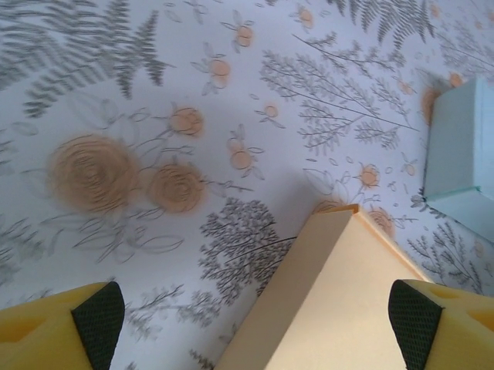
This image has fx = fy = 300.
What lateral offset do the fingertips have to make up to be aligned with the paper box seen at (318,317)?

Right 30 mm.

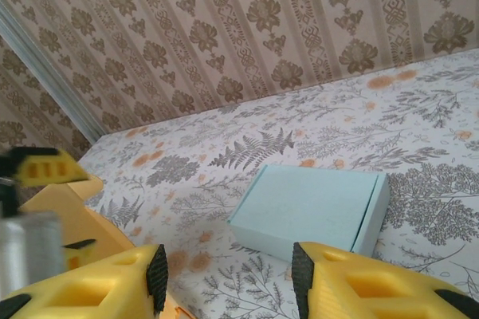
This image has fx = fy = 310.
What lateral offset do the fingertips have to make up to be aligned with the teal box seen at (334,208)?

Right 110 mm.

